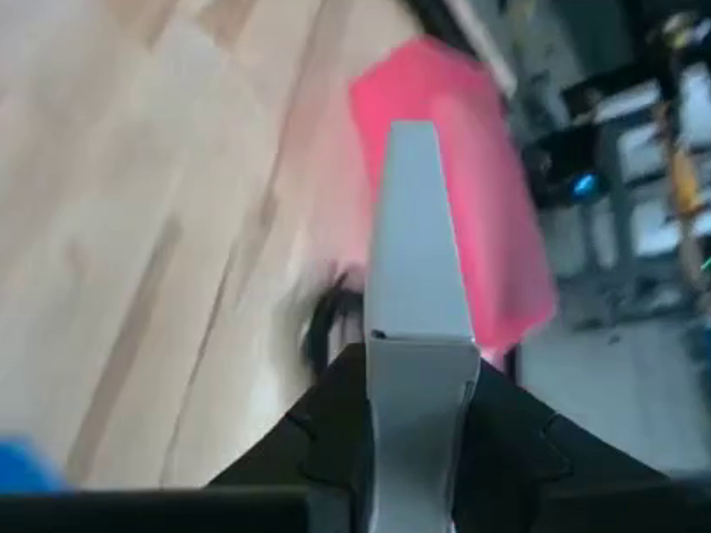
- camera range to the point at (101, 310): 25 centimeters
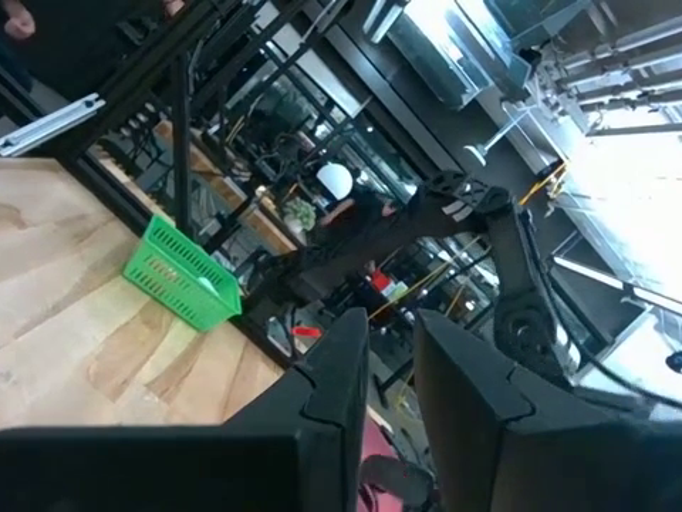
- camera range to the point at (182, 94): 65 centimeters
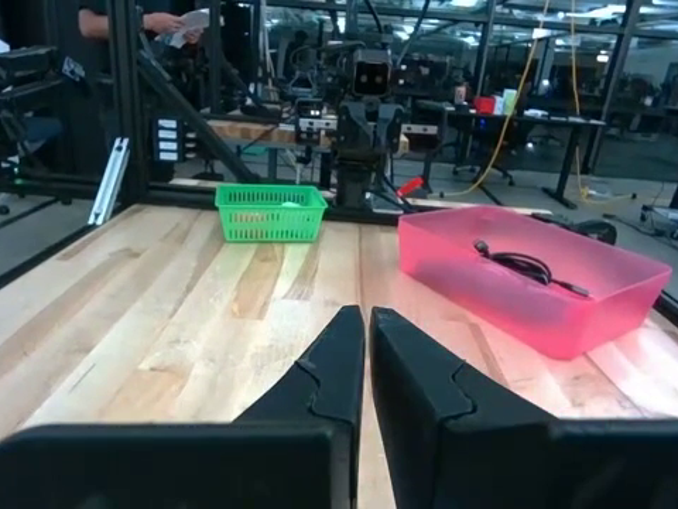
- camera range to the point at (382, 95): 58 centimeters
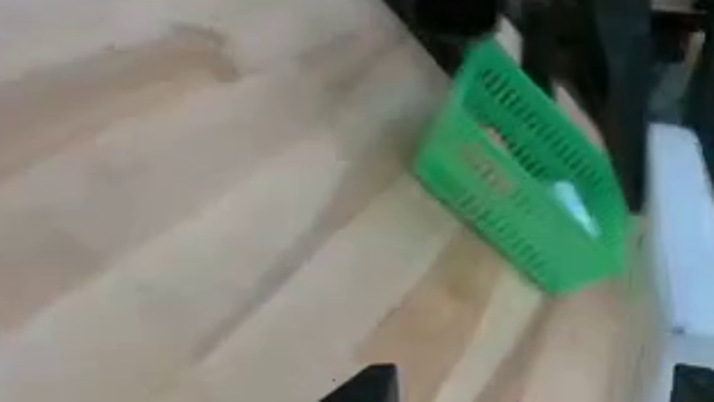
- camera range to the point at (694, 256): 14 centimeters
